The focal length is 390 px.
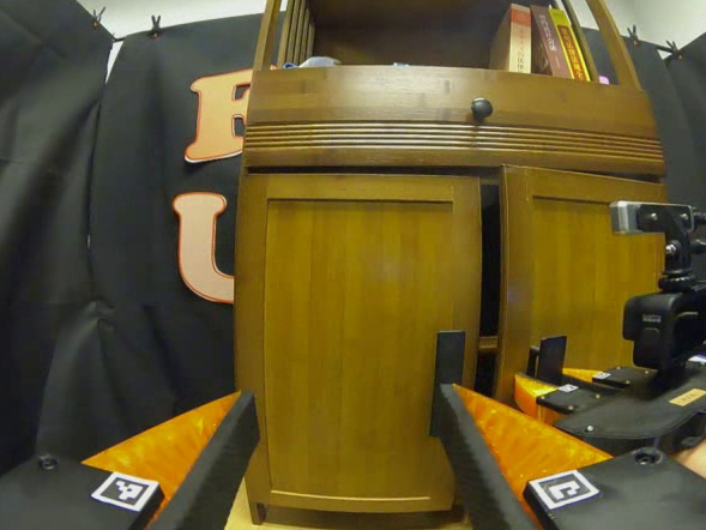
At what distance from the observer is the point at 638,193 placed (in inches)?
14.91

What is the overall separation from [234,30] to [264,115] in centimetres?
88.3

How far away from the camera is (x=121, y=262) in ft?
3.123

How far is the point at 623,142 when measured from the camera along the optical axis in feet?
1.295

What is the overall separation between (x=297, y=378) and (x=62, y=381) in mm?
776

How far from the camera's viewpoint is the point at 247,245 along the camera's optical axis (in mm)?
430

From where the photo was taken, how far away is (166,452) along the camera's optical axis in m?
0.097

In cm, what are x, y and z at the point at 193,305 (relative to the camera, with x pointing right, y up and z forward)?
(-43.9, -13.6, 99.5)

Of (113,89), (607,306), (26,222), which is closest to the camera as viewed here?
(607,306)

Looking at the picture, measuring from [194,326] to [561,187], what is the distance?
97.1cm

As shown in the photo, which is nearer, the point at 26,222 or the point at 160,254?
the point at 26,222

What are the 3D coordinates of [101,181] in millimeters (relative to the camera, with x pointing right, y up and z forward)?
(-729, 251, 912)

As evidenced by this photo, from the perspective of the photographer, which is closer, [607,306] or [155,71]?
[607,306]

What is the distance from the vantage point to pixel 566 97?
1.334ft

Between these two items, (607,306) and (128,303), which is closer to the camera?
(607,306)

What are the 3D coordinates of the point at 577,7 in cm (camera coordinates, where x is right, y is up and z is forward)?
(62.2, 75.3, 67.1)

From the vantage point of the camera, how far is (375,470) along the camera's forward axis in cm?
43.9

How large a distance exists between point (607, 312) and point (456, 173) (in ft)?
0.872

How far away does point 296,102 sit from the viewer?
17.11 inches

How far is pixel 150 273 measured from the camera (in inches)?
39.63

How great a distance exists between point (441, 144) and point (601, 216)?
0.217 metres

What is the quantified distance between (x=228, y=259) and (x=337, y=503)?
0.699m

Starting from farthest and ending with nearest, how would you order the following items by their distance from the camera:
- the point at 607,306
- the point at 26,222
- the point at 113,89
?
the point at 113,89, the point at 26,222, the point at 607,306
